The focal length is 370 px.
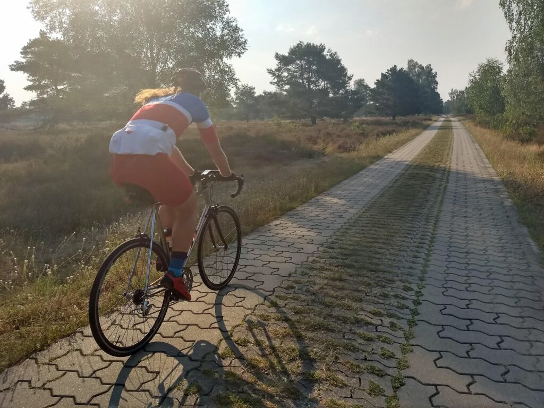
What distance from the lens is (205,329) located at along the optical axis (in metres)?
3.13

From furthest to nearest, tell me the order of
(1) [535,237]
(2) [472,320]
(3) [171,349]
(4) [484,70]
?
(4) [484,70] > (1) [535,237] > (2) [472,320] > (3) [171,349]

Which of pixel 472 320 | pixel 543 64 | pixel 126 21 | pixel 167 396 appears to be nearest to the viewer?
pixel 167 396

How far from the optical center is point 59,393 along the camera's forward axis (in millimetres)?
2309

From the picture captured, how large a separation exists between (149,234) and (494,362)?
121 inches

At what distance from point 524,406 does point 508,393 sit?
12 cm

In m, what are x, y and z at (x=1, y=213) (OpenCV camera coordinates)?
(-7.04, 0.24, 9.57)

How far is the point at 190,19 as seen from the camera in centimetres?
2230

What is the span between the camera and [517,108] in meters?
18.9

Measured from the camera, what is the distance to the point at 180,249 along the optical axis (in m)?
2.96

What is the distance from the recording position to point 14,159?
1738 centimetres

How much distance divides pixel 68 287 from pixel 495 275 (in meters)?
4.92

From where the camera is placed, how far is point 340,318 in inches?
132

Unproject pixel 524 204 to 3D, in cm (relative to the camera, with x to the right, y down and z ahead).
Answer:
(564, 2, 821)

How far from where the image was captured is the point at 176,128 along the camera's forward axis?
8.93ft

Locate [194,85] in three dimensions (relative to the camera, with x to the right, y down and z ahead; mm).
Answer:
(-630, -962, 2973)

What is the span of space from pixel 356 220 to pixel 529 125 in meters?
20.4

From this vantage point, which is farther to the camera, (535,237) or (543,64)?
(543,64)

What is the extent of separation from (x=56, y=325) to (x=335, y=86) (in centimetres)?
5291

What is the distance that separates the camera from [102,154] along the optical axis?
1831 centimetres

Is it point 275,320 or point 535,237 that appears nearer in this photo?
point 275,320

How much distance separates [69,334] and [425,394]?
107 inches

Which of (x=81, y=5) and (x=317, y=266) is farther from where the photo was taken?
(x=81, y=5)
